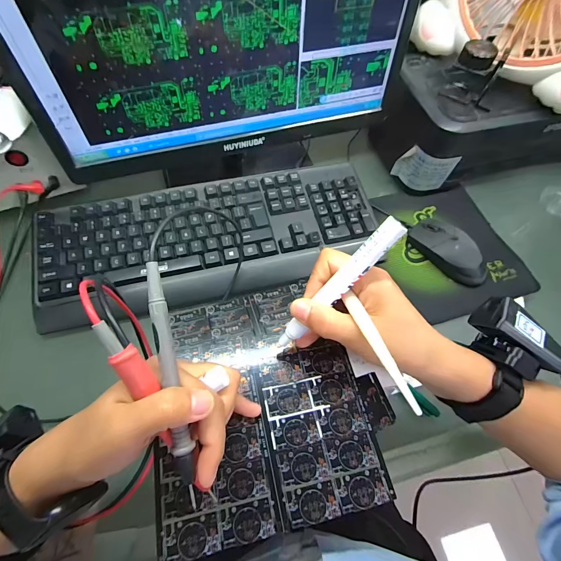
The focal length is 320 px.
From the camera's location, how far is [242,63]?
0.353 m

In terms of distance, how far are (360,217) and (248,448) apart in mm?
318

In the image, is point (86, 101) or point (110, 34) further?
point (86, 101)

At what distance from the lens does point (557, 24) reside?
0.361 meters

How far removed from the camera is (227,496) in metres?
0.222

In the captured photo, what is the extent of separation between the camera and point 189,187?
42.4 centimetres

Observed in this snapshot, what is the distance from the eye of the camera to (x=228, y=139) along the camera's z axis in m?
0.418

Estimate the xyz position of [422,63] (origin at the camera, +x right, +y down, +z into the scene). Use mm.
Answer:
(198, -304, 450)

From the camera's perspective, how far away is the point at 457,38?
0.424m

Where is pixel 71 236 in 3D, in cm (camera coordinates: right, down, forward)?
(-25.5, -5.3, 38.1)

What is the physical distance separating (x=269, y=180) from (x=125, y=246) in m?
0.208

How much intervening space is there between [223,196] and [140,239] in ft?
0.393

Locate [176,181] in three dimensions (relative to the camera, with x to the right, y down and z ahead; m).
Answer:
(-0.162, -0.153, 0.489)

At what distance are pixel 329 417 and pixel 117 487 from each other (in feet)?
0.704

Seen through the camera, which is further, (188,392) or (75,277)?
(75,277)

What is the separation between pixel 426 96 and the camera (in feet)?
1.391

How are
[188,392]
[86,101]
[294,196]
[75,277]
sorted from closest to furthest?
[188,392], [86,101], [75,277], [294,196]

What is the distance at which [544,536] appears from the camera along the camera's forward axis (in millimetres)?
273

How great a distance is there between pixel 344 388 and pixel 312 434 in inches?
1.78

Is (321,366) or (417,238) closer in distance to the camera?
(321,366)

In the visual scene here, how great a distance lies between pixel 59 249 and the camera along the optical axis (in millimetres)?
374

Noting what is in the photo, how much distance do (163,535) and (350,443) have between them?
0.145 metres

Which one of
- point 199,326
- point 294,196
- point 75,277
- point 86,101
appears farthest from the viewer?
point 294,196
